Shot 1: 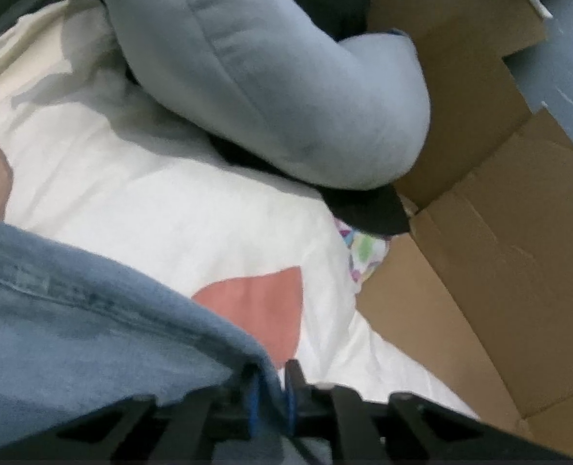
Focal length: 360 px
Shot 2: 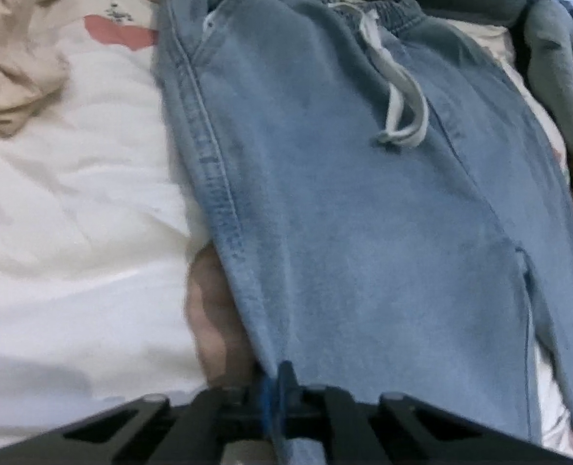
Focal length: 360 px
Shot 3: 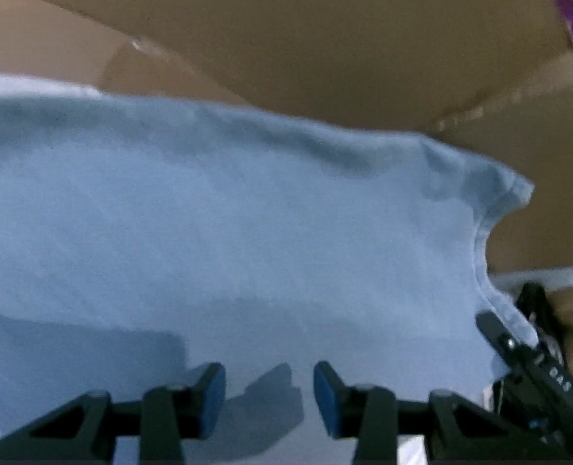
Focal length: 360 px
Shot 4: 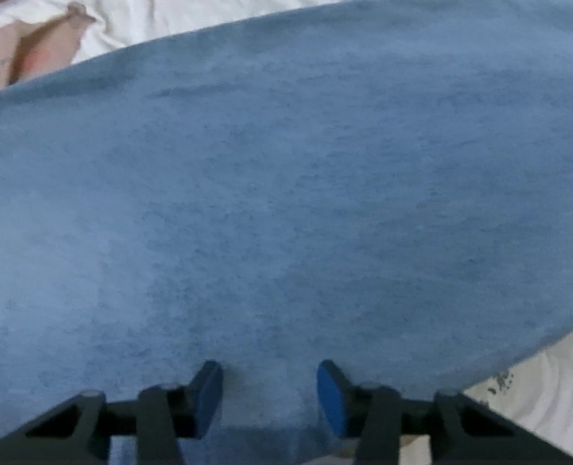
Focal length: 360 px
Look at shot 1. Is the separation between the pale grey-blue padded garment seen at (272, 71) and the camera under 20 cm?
Yes.

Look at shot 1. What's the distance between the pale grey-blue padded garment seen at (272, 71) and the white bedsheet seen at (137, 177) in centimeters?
Around 8.1 cm.

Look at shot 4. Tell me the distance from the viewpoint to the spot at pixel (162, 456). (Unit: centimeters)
Around 5.6 cm.

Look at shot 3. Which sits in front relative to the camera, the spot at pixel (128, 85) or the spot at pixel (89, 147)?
The spot at pixel (89, 147).

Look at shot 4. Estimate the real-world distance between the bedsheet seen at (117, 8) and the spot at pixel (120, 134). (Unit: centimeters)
Around 25.5 cm.

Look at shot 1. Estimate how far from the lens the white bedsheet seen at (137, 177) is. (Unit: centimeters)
Around 16.3 cm.

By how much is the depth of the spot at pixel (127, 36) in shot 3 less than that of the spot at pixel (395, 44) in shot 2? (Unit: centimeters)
13.2 cm.

